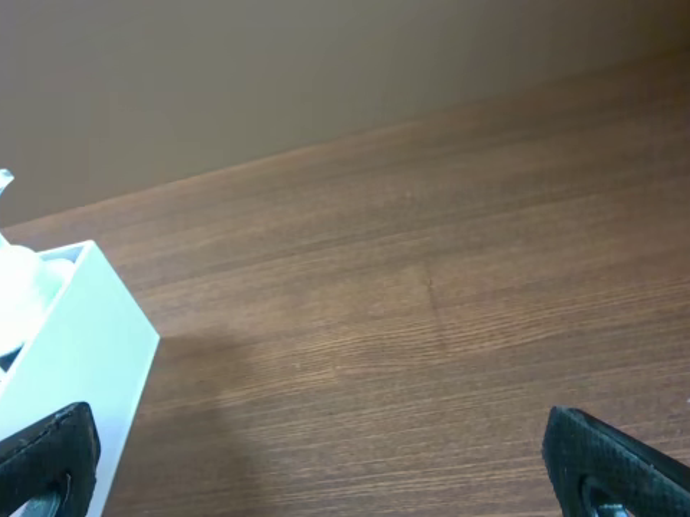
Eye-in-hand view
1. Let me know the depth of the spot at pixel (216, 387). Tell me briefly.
Depth: 32.7 centimetres.
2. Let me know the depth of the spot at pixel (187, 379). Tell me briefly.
Depth: 33.8 centimetres.
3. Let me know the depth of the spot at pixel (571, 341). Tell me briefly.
Depth: 29.4 centimetres.
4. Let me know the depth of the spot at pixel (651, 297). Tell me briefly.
Depth: 30.6 centimetres.
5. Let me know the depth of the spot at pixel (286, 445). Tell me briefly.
Depth: 28.0 centimetres.
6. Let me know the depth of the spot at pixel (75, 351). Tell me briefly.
Depth: 27.6 centimetres.
